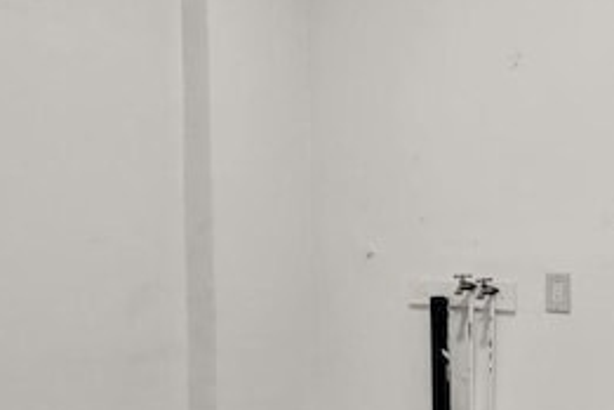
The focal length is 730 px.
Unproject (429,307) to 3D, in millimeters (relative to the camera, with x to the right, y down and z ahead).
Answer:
(441, 365, 2563)

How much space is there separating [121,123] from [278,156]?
0.60 meters

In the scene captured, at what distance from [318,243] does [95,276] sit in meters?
0.88

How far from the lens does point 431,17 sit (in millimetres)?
2532

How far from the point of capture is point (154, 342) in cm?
249

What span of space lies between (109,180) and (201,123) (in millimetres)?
360

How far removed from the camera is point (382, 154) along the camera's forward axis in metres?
2.68

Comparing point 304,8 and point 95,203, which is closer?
point 95,203

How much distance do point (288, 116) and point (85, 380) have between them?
1157 millimetres

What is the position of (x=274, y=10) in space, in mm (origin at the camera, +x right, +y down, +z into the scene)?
(-108, -719, 2773)

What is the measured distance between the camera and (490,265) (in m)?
2.39

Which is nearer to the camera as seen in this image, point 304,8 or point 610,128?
point 610,128

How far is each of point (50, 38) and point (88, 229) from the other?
56 centimetres

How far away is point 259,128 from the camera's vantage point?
106 inches

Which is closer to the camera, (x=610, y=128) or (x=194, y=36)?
(x=610, y=128)

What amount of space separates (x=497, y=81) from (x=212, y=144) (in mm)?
975

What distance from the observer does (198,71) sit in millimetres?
2551

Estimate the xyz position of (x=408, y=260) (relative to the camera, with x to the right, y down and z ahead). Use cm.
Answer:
(37, 20, 262)

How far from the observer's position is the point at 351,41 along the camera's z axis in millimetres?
2763

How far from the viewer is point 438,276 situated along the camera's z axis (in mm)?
2537

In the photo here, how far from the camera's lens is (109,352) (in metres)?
2.36
